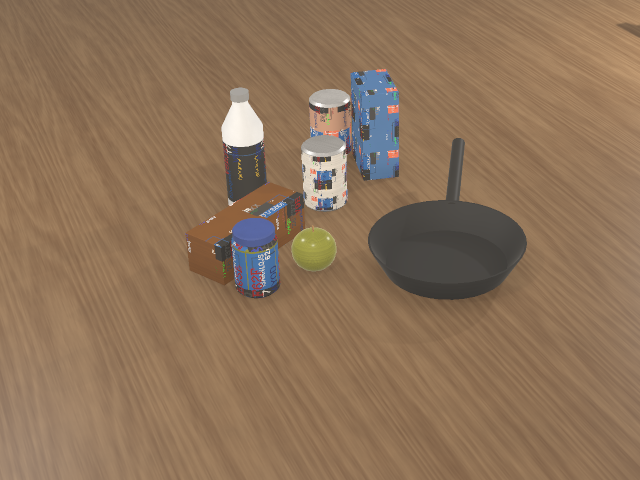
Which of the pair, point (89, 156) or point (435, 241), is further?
point (89, 156)

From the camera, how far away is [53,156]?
6.845 feet

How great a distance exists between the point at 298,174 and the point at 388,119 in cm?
19.7

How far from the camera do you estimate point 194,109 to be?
223.9 centimetres

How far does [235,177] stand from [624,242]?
63.4cm

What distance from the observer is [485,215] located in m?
1.778

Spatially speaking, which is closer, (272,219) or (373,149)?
(272,219)

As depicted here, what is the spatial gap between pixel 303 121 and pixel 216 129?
0.554 feet

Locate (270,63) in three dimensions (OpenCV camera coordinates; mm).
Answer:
(-107, -382, 2425)

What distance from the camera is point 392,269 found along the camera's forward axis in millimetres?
1636

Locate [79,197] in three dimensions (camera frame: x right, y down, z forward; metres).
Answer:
(-0.418, -0.074, 1.949)

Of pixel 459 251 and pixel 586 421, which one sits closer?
pixel 586 421

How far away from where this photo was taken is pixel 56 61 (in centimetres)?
248.1

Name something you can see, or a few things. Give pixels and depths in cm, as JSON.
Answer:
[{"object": "can", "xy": [324, 173], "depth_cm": 183.2}, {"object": "box", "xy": [375, 124], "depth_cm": 190.7}]

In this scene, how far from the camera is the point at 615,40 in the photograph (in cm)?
246.2

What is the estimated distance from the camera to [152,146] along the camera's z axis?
2106 mm

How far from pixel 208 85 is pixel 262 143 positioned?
540 mm

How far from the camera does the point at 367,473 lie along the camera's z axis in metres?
1.342
